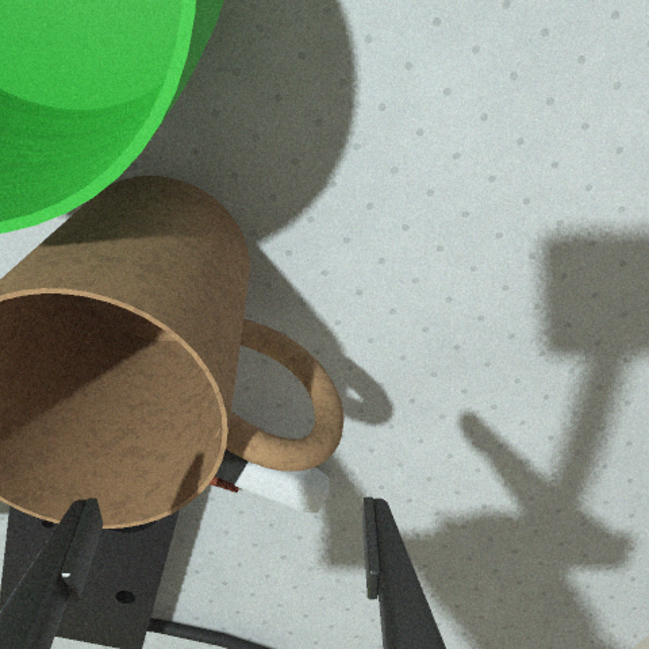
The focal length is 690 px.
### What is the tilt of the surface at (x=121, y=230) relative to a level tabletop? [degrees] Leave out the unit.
87

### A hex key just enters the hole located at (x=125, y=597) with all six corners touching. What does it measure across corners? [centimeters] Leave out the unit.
0.9

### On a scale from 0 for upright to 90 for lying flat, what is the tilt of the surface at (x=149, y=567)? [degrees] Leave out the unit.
90

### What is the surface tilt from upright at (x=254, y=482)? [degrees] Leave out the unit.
90

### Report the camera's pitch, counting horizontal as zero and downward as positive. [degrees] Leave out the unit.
61

